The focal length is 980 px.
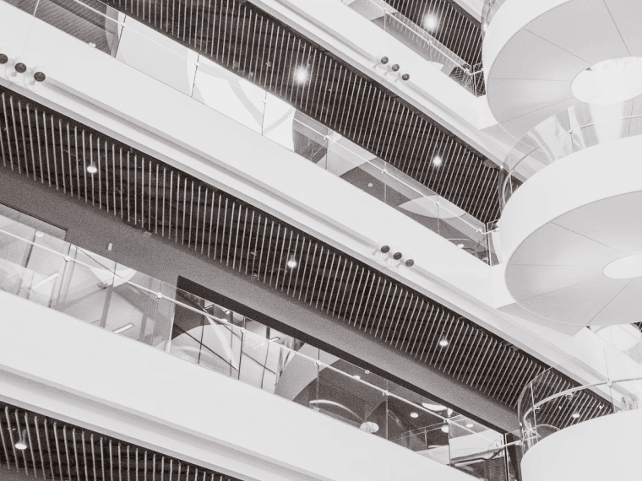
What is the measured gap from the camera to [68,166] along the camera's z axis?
1073cm

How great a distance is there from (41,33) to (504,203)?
15.7 feet

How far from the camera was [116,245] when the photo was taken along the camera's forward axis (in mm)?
11145

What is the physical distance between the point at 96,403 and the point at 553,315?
4.52m

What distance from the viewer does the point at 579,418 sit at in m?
8.47

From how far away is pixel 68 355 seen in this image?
340 inches

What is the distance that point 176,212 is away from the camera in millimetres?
11342

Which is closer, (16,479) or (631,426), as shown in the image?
(631,426)

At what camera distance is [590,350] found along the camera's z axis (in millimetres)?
13283

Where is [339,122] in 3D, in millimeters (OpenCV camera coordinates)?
(272, -1673, 14117)

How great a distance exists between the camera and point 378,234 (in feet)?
38.8

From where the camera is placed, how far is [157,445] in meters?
9.01

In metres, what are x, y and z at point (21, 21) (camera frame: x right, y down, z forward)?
(-2.80, -2.08, 9.92)

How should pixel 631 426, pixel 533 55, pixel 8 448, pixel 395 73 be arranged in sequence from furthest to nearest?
pixel 395 73 → pixel 533 55 → pixel 8 448 → pixel 631 426

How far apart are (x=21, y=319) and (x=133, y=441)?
1.42 metres

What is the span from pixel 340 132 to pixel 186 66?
11.4 ft

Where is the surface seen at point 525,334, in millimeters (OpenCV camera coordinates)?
(2627, 1221, 12508)

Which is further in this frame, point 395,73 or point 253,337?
point 395,73

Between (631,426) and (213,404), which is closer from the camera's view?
(631,426)

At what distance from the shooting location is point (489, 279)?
40.8 ft

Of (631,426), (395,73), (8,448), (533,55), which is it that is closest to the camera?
(631,426)

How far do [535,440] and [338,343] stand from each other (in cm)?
431

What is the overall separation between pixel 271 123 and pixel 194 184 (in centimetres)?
137
